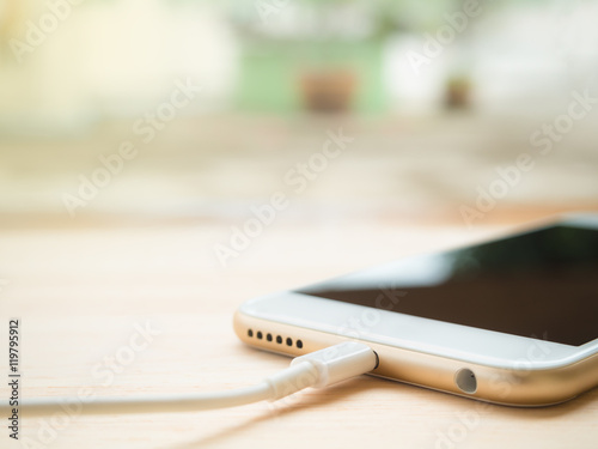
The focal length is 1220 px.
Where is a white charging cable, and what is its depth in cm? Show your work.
Location: (190, 402)
Edges: (0, 406), (377, 363)
Span in the image = √((377 − 0)² + (406 − 363)²) = 379 px
Actual span ≈ 7.2 cm
Distance = focal length × actual span / span in the image = 1220 × 7.2 / 379 = 23.2 cm
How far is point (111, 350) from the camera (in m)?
0.259
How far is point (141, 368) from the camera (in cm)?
24.8
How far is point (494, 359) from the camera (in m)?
0.230
